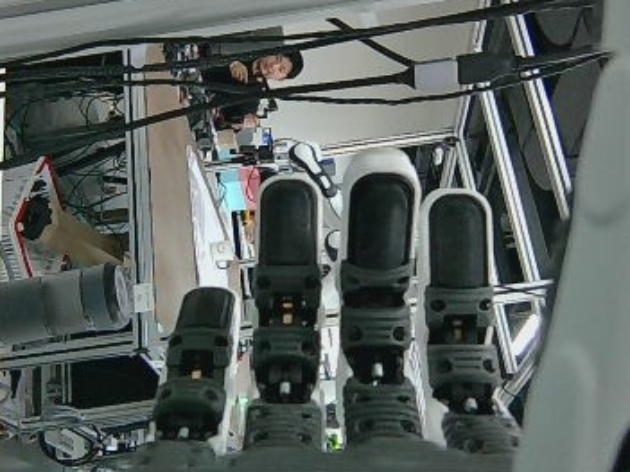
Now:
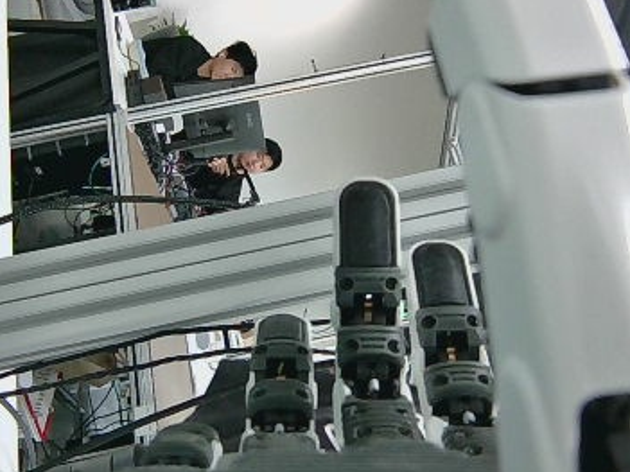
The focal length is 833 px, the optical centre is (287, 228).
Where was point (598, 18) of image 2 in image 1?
moved
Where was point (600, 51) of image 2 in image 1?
moved
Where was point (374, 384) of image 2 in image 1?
moved
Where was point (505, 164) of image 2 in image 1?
moved
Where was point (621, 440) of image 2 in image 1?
on the gripper
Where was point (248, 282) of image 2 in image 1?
out of view
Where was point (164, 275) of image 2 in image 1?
out of view
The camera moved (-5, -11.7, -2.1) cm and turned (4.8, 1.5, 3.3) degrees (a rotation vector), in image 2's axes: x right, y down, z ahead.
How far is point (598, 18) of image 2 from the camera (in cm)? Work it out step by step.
In image 1: it moved, so can't triangulate
Depth ≈ 8.5 cm
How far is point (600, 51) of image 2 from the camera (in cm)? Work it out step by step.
In image 1: it moved, so can't triangulate
Depth ≈ 8.3 cm
